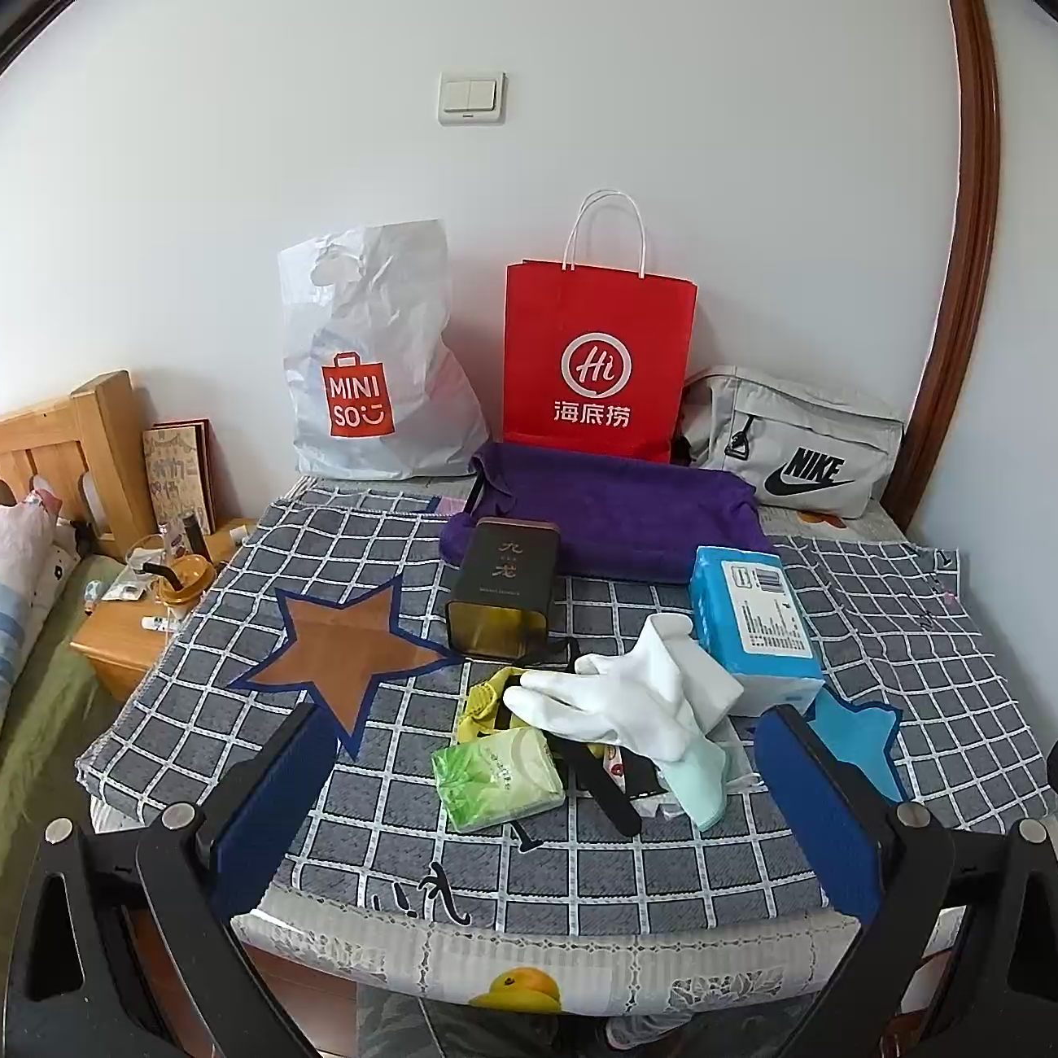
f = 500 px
> Mirror this picture across its vertical midline: is the pale green glove @ [706, 774] now left or right of centre?
left
> Moving sideways, through which edge could the blue tissue box @ [759, 627] leave the frame only after the longer trip: right or left?
left
> If the arm's fingers were set just wide enough for the dark tin @ [507, 587], would they be too narrow for the white Miniso bag @ [373, 367]?
yes
> In normalised coordinates running from -1 at the right edge to +1 at the left edge, is the pale green glove @ [706, 774]'s horizontal coordinate negative or positive?
negative
